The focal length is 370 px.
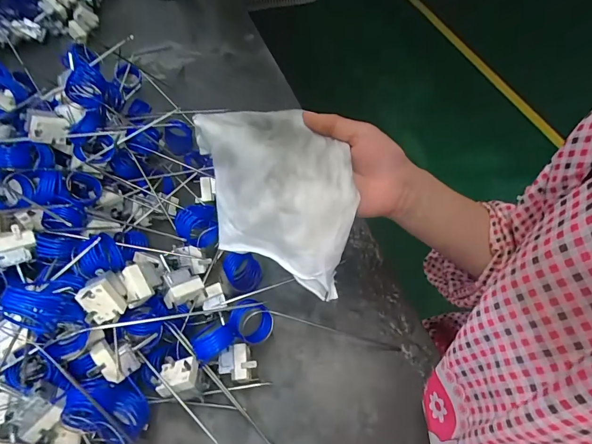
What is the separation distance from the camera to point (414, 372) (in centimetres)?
39.1

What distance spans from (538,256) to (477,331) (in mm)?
66

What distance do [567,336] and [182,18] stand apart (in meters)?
0.82

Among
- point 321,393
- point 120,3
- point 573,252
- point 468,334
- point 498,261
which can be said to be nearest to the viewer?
point 573,252

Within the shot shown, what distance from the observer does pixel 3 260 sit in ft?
1.21

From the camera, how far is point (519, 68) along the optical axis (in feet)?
3.06

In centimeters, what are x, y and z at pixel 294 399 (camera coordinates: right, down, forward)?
(-0.2, 18.4, 38.0)

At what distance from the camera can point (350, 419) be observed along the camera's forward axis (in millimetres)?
369

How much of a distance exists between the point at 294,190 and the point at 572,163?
190 mm

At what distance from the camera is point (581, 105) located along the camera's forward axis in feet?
3.53

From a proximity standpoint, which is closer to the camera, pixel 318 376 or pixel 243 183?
pixel 243 183

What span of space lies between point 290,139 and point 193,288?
7.62 inches

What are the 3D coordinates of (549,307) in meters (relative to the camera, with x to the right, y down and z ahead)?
(0.144, 0.049, 0.209)

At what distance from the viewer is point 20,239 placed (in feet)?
1.23

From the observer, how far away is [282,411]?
37.5 cm

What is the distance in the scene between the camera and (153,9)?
761 mm

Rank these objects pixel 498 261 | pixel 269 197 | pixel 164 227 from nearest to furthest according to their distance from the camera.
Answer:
1. pixel 269 197
2. pixel 498 261
3. pixel 164 227

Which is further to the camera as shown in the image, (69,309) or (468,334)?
(69,309)

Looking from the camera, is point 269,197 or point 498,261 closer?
point 269,197

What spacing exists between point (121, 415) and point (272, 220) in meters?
0.24

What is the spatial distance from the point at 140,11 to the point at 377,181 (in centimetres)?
72.5

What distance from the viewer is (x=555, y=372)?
20.8 cm

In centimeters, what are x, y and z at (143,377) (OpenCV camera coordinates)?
(-15.4, 15.7, 37.1)
